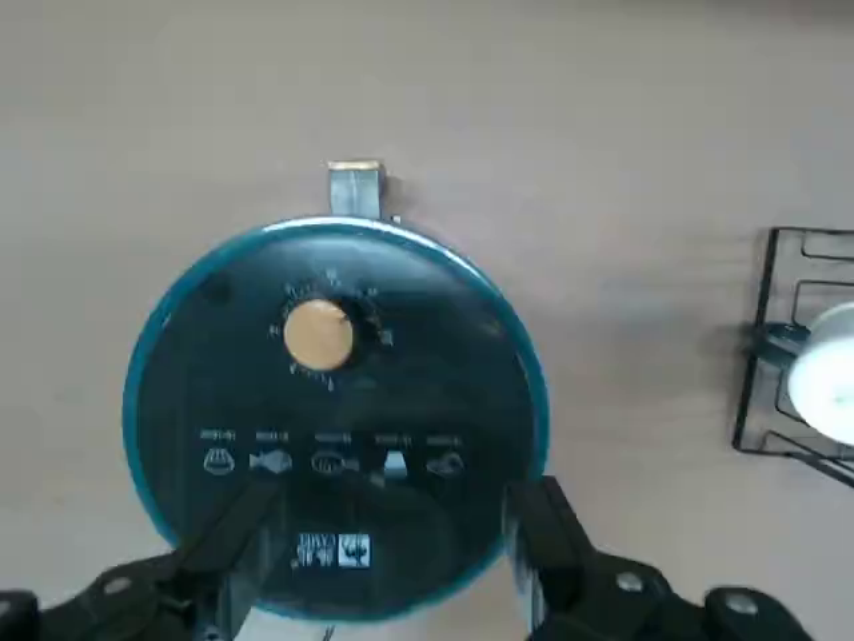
What's the actual width across the tan handle at pixel (319, 335)?
=> 1.2 in
How far does the camera sit from the black top panel at pixel (332, 440)?
=> 9.9 in
